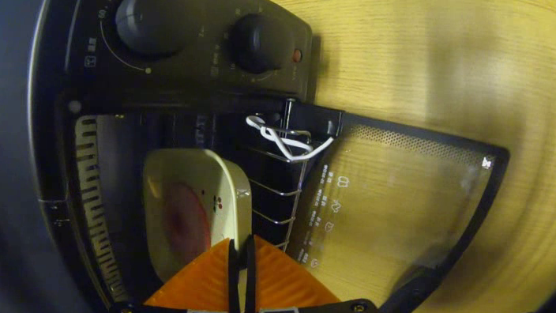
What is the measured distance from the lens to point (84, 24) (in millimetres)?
60

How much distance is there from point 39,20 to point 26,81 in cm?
2.7

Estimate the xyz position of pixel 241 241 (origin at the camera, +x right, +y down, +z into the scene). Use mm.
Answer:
(-19, 55, 135)

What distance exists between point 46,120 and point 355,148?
197 millimetres

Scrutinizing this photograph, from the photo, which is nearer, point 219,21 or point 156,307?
point 156,307

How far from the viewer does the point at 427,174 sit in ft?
0.525

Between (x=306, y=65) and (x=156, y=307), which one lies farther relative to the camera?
(x=306, y=65)

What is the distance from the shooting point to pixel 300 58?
17.0 centimetres

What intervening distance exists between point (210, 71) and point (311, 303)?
126 mm

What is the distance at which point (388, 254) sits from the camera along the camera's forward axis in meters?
0.186

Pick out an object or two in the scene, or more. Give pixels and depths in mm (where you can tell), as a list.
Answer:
- cream plate [224, 187]: 145 mm
- wire rack [275, 164]
- wooden table [481, 45]
- black electric oven [172, 45]: 84 mm

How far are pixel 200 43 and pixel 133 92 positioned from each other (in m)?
0.042

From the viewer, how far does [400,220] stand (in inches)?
6.96

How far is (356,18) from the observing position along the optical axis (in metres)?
0.166

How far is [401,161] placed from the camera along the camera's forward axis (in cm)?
17.2

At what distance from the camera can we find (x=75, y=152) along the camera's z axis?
0.263 feet

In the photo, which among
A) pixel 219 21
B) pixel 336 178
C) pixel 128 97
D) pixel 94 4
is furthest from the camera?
pixel 336 178

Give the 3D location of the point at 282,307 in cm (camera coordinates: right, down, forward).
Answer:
(0.4, 6.4, 8.0)
